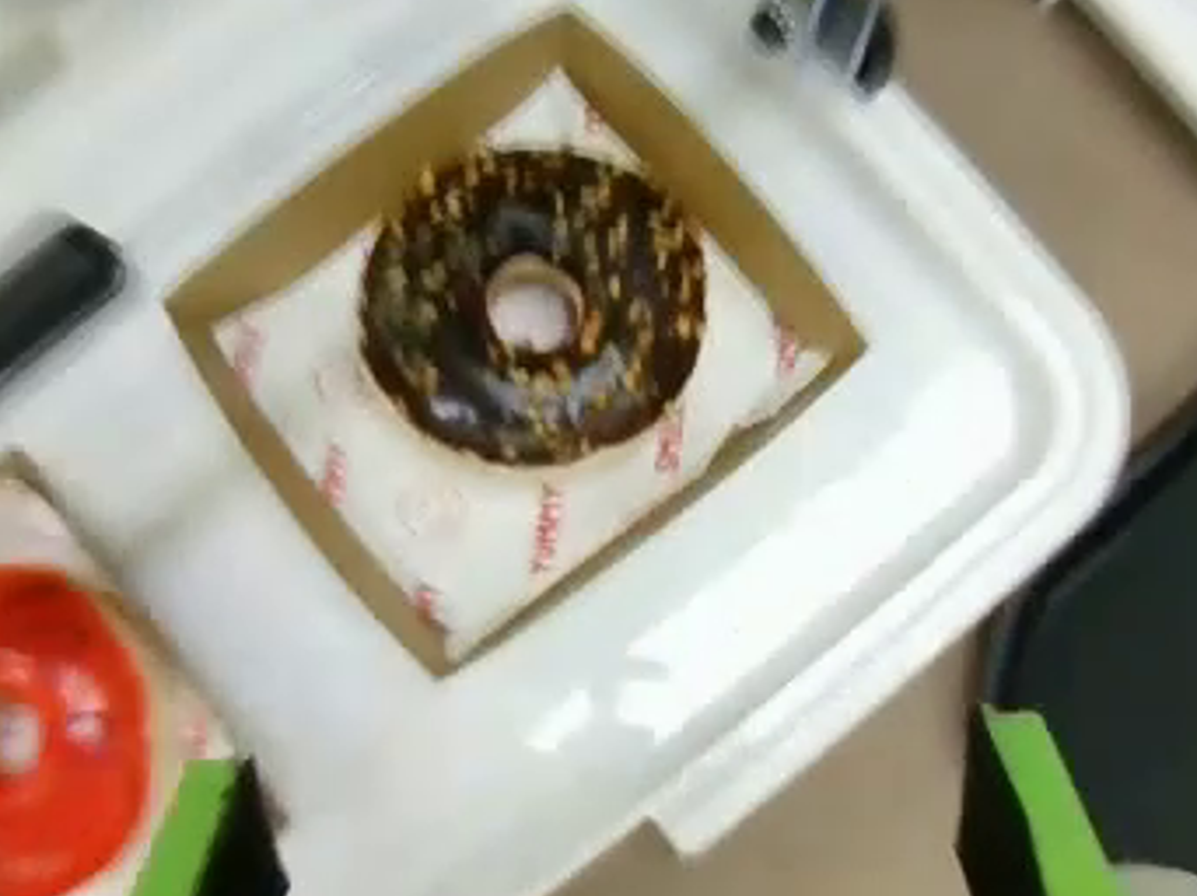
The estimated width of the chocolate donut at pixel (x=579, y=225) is 0.091 meters.
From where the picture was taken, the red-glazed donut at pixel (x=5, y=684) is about 0.323 meters away.
